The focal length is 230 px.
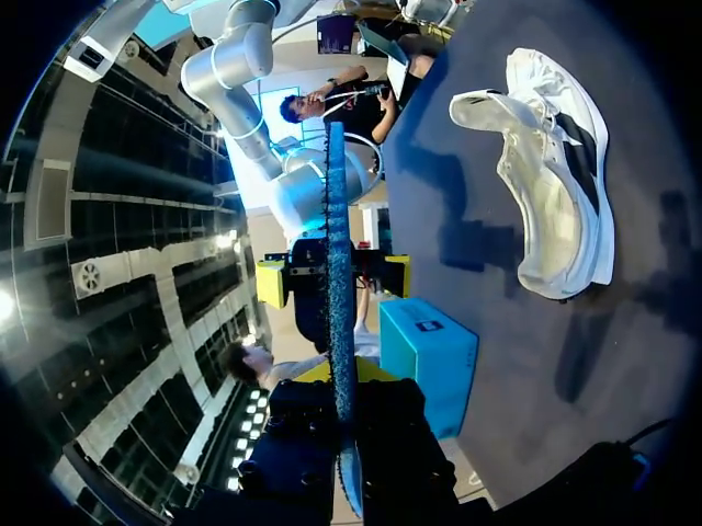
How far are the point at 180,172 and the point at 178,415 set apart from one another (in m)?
4.994

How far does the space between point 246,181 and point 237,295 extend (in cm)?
477.3

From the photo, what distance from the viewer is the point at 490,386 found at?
0.349 m

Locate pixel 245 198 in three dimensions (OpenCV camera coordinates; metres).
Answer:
(-0.978, -0.653, 1.966)

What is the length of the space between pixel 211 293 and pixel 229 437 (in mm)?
3733

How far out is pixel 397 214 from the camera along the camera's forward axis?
0.902 meters

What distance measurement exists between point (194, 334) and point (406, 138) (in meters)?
5.157

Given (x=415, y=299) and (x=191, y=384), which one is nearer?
(x=415, y=299)

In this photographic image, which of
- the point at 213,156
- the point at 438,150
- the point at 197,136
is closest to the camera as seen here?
the point at 438,150

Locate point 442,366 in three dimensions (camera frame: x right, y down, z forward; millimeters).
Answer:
(185, 195, 403)

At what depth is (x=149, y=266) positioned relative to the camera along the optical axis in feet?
9.856

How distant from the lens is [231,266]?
5.674 metres

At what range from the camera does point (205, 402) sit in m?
3.794

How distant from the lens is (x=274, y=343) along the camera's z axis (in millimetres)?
2674

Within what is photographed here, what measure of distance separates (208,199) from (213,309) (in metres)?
2.645

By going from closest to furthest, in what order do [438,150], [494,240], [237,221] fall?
[494,240] → [438,150] → [237,221]

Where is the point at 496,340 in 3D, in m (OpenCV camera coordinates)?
(0.268, 0.131, 0.346)

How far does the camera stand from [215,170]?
15.934 ft

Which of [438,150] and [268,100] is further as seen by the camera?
[268,100]

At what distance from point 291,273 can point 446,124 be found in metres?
0.471

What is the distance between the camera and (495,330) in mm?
351

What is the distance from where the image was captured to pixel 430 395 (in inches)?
16.08

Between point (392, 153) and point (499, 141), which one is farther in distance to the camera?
point (392, 153)
